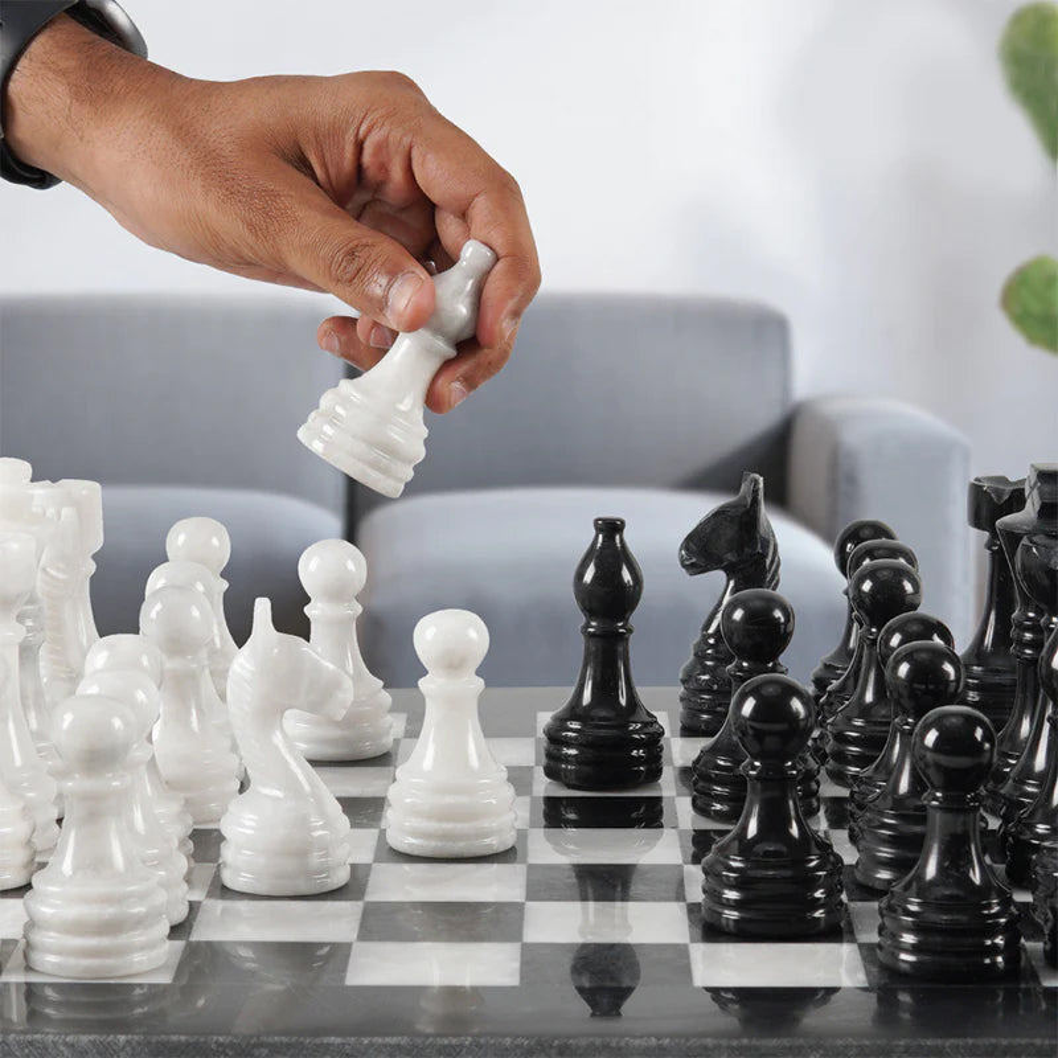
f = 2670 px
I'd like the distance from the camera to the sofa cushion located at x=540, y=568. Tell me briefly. 3.26 metres or so.
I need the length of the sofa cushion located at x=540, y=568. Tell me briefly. around 0.58 metres
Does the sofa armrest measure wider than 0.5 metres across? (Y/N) N.
